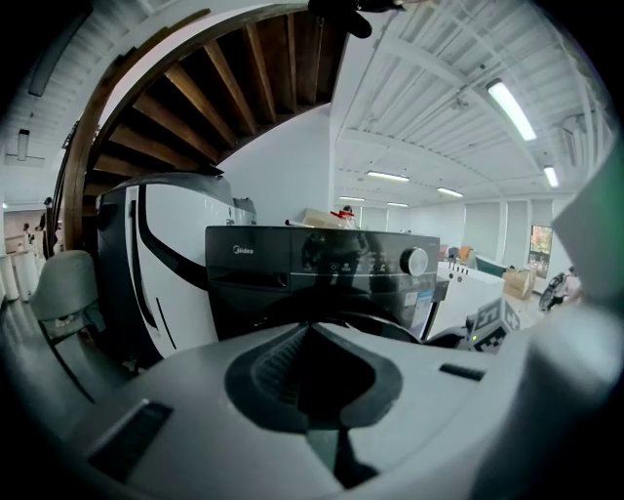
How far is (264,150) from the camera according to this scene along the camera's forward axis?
1.49 meters

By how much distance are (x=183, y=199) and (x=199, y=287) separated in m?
0.32

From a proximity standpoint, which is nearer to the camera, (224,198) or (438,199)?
(224,198)

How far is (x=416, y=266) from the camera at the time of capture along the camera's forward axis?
0.946 ft

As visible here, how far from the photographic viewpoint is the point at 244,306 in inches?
12.03

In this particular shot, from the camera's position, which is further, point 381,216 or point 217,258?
point 381,216

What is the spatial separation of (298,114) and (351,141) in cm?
117.5

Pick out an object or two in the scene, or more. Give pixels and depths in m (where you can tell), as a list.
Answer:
- grey chair (63,283)
- white appliance (180,283): 0.419 m

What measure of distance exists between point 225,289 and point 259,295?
8.5cm

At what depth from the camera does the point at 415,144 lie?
2122 mm

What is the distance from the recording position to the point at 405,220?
5.92m

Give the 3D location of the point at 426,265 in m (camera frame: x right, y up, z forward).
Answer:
(0.272, -0.036, 0.291)

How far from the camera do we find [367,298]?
0.30 meters

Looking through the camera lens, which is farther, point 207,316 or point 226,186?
point 226,186

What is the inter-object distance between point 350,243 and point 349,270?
0.05 meters

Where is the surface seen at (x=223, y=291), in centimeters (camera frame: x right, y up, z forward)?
(-19.9, -9.6, 30.4)

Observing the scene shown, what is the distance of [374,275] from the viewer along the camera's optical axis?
0.30m

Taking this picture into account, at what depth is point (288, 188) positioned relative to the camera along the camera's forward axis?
1619mm
